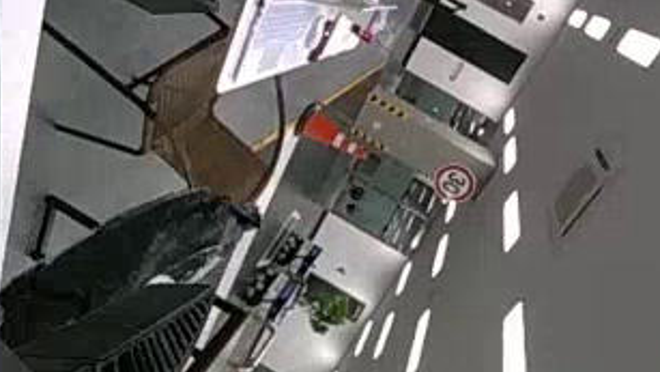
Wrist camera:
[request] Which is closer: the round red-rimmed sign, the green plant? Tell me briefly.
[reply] The round red-rimmed sign is the nearer one.
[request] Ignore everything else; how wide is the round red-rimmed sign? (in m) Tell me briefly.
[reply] It measures about 0.46 m.
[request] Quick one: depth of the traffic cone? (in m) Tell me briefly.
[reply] Roughly 5.00 m.
